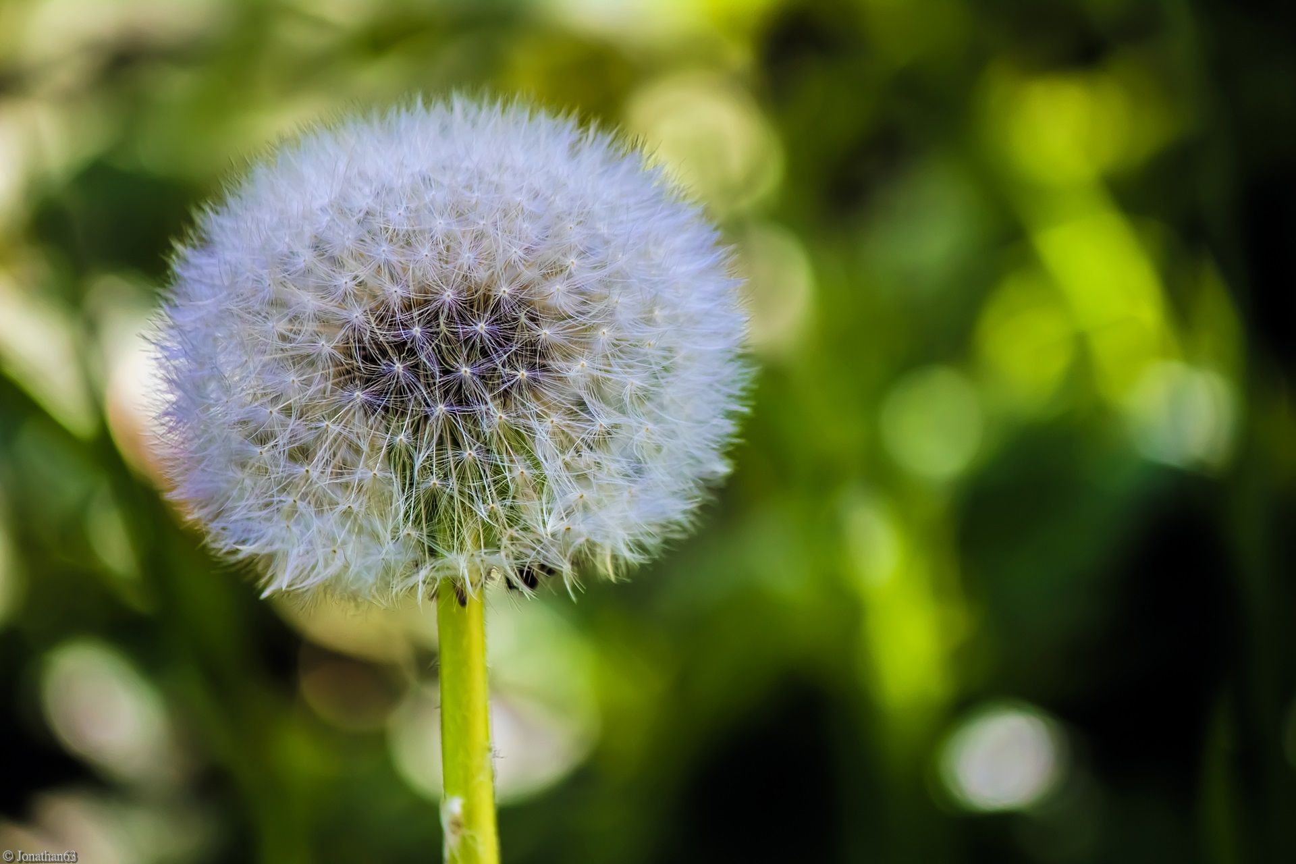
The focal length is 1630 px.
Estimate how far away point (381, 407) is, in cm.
12.4
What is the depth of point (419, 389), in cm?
12.4
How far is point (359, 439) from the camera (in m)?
0.123
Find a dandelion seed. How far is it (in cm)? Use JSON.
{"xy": [449, 355], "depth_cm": 12.6}
